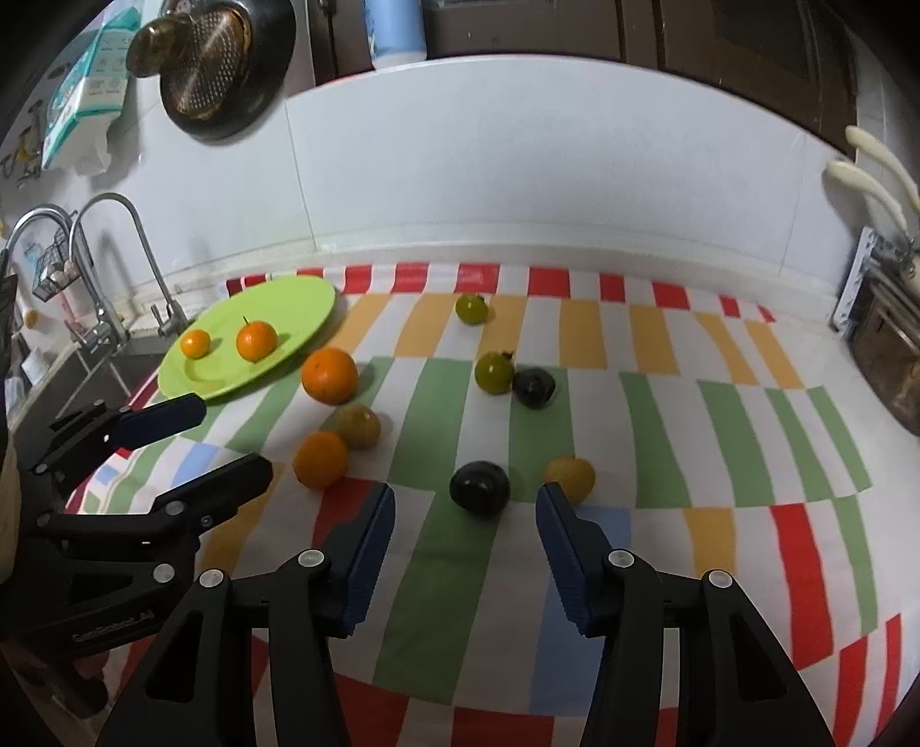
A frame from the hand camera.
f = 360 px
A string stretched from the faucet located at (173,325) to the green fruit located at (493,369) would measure 0.457 metres.
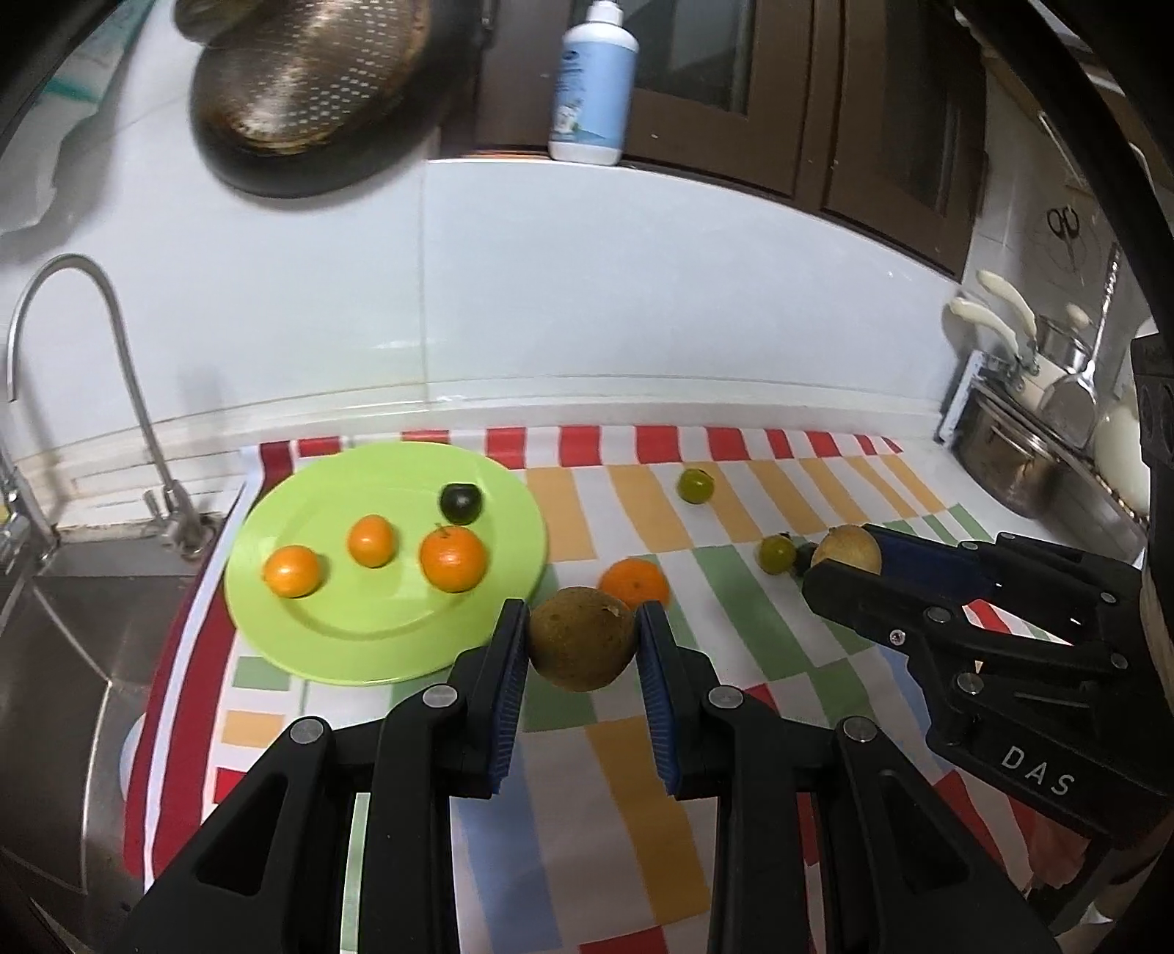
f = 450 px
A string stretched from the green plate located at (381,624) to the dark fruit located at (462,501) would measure 0.098 metres.
